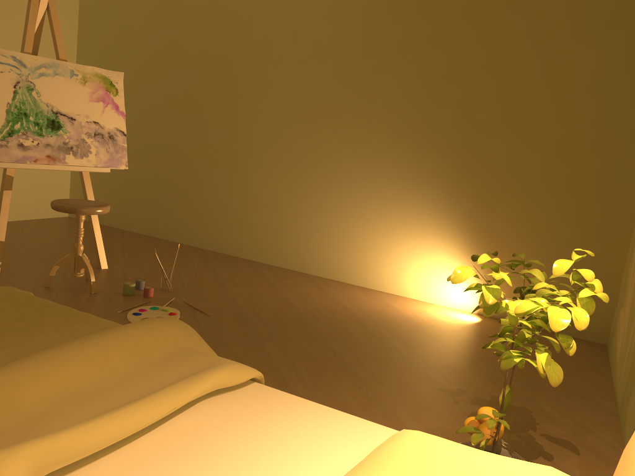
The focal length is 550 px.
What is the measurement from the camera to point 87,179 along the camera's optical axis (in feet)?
12.9

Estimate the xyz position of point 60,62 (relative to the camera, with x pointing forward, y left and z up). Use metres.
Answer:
(3.75, 1.75, 1.19)

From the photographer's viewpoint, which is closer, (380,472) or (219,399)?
(380,472)

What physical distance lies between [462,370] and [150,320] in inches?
72.9

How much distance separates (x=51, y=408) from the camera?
129 cm

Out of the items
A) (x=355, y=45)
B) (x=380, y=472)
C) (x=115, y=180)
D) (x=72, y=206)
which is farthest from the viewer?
(x=115, y=180)

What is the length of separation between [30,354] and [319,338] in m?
1.85

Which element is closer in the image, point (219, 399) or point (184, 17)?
point (219, 399)

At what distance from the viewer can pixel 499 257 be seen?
4.04 metres

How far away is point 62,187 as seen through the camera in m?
5.75

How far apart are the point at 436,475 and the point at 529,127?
336 cm

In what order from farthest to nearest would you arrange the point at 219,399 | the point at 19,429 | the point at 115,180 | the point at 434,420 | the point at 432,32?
1. the point at 115,180
2. the point at 432,32
3. the point at 434,420
4. the point at 219,399
5. the point at 19,429

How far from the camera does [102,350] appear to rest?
1526 millimetres

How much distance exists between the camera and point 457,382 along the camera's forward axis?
282 cm

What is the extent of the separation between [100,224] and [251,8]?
2670mm

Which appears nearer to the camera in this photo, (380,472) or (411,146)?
(380,472)

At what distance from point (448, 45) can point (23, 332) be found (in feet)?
11.3

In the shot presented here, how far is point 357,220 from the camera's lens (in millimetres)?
4482

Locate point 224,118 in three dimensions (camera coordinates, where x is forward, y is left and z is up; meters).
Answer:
(4.92, 0.83, 1.07)

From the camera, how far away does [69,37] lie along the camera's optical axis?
5492mm

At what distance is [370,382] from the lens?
269cm

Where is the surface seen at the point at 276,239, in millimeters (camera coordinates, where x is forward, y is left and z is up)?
(4826, 362, -14)

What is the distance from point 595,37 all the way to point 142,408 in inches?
145
